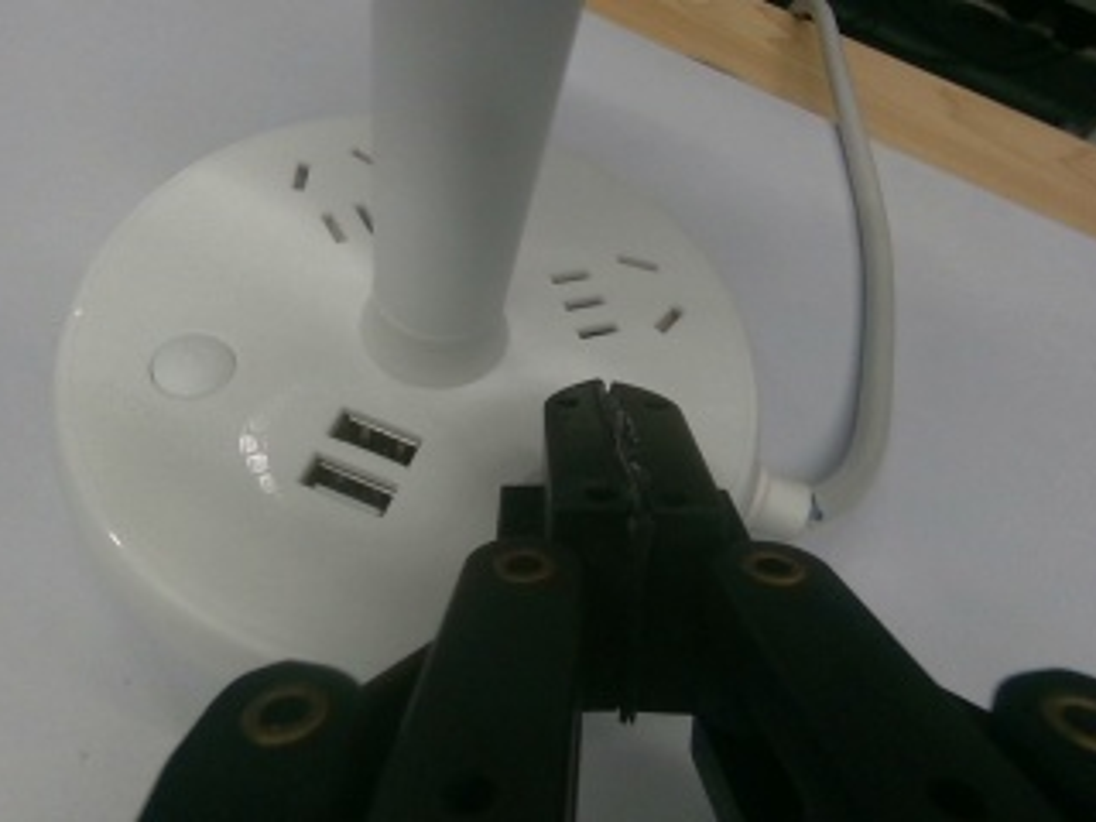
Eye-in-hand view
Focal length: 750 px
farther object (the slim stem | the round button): The round button.
